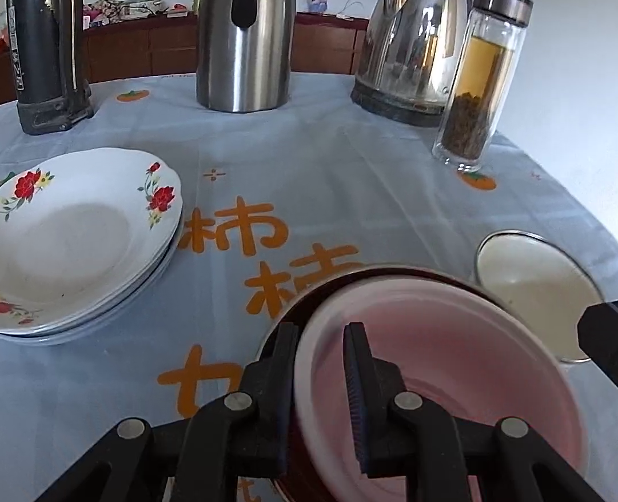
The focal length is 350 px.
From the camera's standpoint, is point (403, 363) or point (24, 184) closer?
point (403, 363)

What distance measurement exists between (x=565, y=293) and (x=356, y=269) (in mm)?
167

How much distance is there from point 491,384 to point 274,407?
109mm

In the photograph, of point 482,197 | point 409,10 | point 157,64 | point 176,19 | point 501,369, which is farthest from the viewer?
point 157,64

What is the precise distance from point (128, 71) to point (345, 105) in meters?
1.868

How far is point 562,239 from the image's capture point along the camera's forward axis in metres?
0.298

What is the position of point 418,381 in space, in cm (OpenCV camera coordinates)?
(5.2, 6.2, 15.4)

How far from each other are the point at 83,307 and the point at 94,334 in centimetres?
4.7

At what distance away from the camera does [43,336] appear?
0.134 meters

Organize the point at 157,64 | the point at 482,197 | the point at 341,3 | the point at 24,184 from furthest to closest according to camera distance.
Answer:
the point at 341,3, the point at 157,64, the point at 482,197, the point at 24,184

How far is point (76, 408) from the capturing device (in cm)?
14.1

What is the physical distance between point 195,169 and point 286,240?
0.127 m

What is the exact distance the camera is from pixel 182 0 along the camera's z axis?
1763mm

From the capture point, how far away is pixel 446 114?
0.364 m

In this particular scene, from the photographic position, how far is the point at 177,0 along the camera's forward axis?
1.758 meters

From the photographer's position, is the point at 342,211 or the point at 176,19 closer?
the point at 342,211

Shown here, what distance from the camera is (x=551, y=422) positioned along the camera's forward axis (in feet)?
0.342

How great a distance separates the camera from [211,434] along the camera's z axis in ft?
0.223

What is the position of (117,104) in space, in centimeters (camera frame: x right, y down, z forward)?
(-28.0, -21.0, 42.4)

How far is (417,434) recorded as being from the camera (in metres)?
0.067

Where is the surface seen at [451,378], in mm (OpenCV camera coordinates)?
(68, 61, 150)

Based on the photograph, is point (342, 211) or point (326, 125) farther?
point (326, 125)

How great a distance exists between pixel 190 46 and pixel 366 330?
209.1 cm
